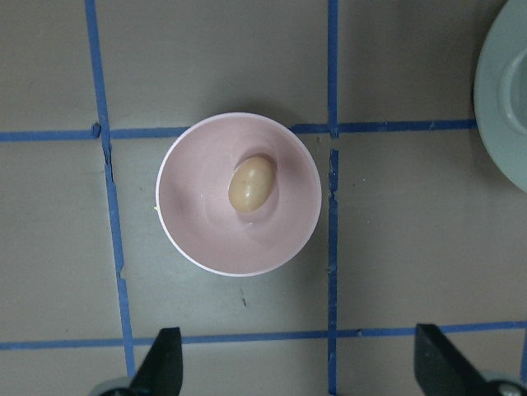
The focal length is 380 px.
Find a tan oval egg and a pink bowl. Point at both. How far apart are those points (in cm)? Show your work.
Tan oval egg: at (251, 185), depth ≈ 37.5 cm
Pink bowl: at (226, 241), depth ≈ 39.2 cm
Gap in the image plane ≈ 6.3 cm
Depth gap = 39.2 − 37.5 = 1.7 cm
Total distance = √(gap in the image plane² + depth gap²) = √(6.3² + 1.7²) = 6.5 cm
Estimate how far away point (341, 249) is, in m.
0.432
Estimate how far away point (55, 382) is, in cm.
45.7
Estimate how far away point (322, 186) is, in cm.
41.6
